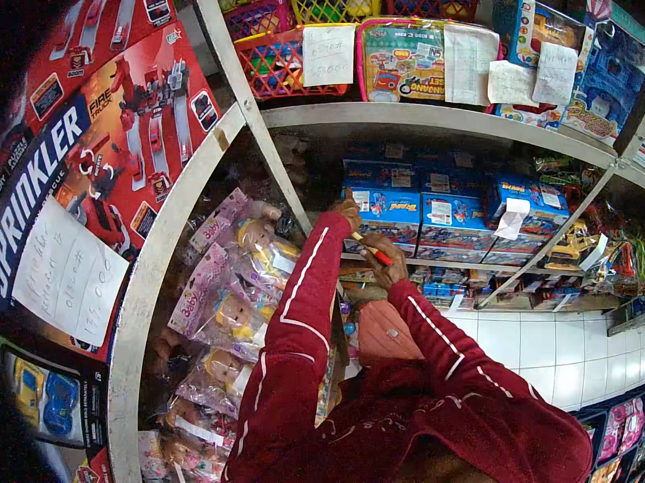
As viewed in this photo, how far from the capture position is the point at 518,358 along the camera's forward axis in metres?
1.034

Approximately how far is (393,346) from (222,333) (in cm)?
57.9

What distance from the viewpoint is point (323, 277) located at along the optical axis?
14.94 inches

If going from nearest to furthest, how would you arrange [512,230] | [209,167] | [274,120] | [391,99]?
[209,167]
[391,99]
[274,120]
[512,230]

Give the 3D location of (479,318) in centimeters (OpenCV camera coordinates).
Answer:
(89.2, 44.8, 116.8)

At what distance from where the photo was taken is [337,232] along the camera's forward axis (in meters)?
0.429

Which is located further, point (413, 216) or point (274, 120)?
point (413, 216)

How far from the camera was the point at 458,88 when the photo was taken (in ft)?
0.862

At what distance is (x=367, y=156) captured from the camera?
0.693m

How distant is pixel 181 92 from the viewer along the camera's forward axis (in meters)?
0.194

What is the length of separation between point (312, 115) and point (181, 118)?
0.758 feet

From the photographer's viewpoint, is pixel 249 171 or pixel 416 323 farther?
pixel 249 171

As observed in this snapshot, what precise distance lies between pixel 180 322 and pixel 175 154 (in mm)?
415

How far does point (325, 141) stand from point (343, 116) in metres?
0.431

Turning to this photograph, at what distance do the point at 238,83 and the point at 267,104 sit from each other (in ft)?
0.437

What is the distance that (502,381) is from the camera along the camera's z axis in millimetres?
235

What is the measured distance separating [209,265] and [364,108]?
0.484m

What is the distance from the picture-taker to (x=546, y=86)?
0.187m

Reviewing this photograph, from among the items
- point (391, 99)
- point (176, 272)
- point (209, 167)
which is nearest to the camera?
point (209, 167)

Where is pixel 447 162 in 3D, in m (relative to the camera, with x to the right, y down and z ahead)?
(0.349, -0.230, 0.616)

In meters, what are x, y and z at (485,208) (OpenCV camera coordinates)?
(0.404, -0.088, 0.519)

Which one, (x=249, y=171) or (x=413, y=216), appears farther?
(x=249, y=171)

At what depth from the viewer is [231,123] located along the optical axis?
0.280 metres
